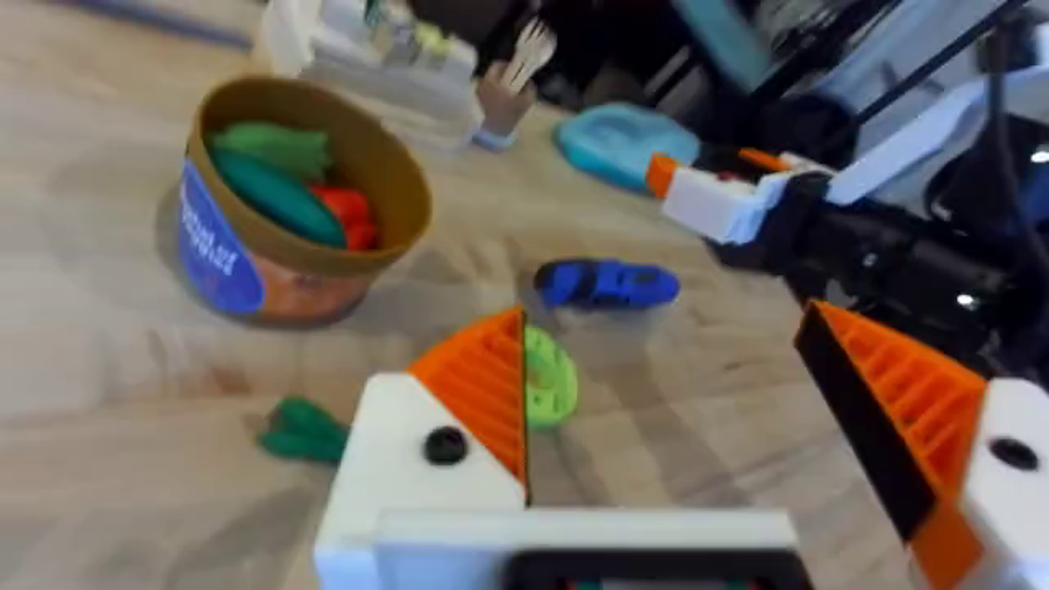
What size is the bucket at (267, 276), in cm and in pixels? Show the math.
Physical size ~ 15.0 cm
Opposite edges: (282, 321), (325, 91)
Size in pixels = sqrt((325 - 282)**2 + (321 - 91)**2) = 234 px
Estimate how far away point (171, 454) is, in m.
0.303
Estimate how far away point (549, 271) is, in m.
0.555
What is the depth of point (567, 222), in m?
0.679
